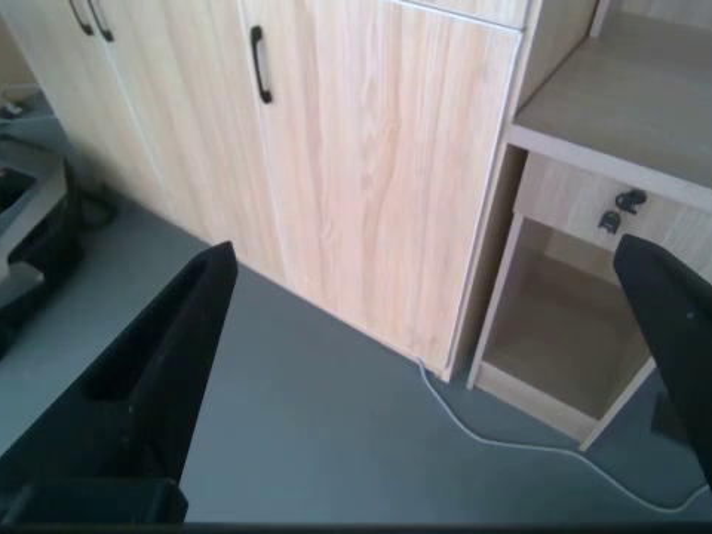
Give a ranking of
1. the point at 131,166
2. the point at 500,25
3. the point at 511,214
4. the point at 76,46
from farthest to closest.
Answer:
1. the point at 131,166
2. the point at 76,46
3. the point at 511,214
4. the point at 500,25

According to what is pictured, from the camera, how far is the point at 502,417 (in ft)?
3.520

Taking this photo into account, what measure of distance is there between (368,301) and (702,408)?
976mm

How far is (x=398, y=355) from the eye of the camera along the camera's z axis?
1175 millimetres

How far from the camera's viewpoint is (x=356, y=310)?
111.5cm

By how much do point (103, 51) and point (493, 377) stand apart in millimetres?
1083

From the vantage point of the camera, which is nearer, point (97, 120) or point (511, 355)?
point (511, 355)

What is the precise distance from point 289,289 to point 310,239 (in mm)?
299

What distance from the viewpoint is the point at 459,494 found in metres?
0.975

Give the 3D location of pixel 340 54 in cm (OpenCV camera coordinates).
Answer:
(-2.1, -30.5, 71.0)

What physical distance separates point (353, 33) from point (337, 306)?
2.067ft

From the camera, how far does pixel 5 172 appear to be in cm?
127.9

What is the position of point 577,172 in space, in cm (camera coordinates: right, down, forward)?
(28.7, -12.1, 62.0)

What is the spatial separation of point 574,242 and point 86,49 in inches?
45.71

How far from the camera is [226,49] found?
837 millimetres

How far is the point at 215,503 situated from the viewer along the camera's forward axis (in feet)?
3.187

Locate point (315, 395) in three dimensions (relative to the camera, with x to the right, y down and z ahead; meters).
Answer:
(-0.092, 0.297, 1.117)

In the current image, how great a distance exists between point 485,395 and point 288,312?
1.733 ft

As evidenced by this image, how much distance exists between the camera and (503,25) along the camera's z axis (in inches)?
21.98

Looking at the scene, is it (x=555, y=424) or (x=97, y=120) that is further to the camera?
(x=97, y=120)

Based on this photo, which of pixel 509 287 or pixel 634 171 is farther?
pixel 509 287

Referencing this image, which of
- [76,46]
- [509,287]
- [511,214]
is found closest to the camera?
[511,214]

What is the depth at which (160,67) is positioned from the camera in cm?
96.9
